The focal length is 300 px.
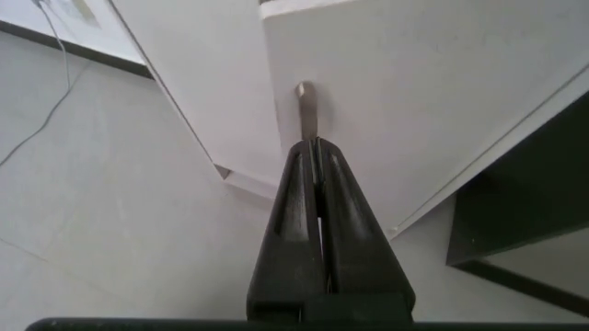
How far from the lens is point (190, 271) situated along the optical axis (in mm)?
849

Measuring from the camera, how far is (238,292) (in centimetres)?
81.5

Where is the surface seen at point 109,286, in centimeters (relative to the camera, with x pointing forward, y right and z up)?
(84.5, -52.0, -34.9)

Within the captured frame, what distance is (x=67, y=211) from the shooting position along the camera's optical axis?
0.957 metres

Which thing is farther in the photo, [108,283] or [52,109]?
[52,109]

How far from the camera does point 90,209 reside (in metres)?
0.957

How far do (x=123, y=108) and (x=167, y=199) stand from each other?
42.5 cm

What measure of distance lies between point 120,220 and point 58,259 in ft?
0.661

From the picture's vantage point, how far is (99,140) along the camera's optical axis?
1.089 m

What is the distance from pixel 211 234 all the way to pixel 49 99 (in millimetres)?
912

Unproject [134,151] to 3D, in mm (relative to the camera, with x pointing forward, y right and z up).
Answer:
(1053, -557, 48)

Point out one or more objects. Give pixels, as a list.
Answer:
- metal handle (302, 110)

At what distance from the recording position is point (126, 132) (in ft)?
3.590

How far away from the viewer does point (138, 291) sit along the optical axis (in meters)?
0.841

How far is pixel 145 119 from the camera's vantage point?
1086 mm

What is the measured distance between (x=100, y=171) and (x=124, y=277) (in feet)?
1.277
